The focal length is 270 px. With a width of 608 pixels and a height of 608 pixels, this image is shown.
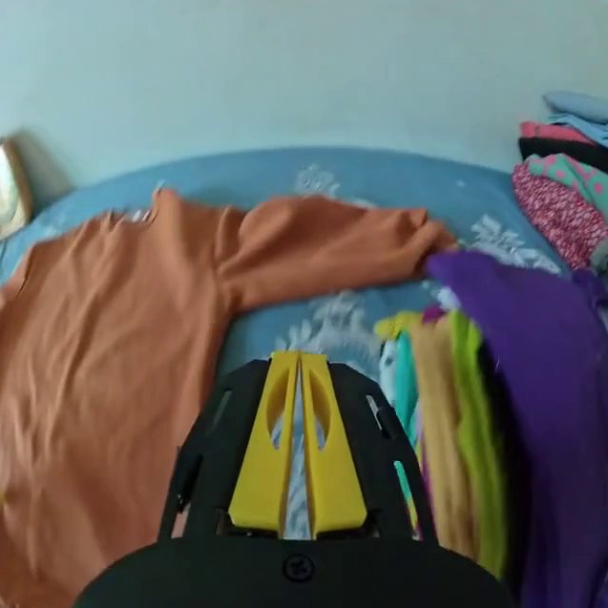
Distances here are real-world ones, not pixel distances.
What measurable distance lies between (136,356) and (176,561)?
35.9 cm

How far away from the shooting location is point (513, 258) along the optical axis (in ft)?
1.453

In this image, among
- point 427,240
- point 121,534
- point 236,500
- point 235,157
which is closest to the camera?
point 236,500

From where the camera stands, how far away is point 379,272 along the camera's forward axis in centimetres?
38.2

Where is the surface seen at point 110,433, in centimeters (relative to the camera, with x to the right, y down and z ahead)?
(-25.4, 15.4, 26.3)

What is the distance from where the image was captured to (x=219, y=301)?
1.192ft

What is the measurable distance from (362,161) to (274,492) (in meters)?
0.715

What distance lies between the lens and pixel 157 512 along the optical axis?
0.210 m

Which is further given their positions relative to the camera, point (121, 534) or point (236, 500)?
point (121, 534)

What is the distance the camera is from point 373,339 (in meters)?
0.347

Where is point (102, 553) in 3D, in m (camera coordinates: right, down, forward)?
(-0.244, 0.274, 0.164)

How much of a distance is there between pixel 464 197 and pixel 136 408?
76.1 centimetres

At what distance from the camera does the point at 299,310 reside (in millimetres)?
376

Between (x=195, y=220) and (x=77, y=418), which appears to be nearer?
(x=77, y=418)

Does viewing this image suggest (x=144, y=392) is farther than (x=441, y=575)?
Yes

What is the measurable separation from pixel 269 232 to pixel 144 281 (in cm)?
21.6

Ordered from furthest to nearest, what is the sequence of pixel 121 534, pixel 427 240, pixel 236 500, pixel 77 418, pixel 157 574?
pixel 427 240
pixel 77 418
pixel 121 534
pixel 236 500
pixel 157 574

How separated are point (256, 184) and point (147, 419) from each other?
0.502 metres

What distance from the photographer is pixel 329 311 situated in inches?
14.73

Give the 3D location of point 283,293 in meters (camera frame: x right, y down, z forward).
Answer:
(-0.028, -0.015, 0.375)

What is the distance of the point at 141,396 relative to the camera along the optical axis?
11.59 inches

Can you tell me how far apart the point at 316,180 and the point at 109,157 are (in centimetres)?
59.4

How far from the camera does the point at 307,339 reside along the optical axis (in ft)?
1.145
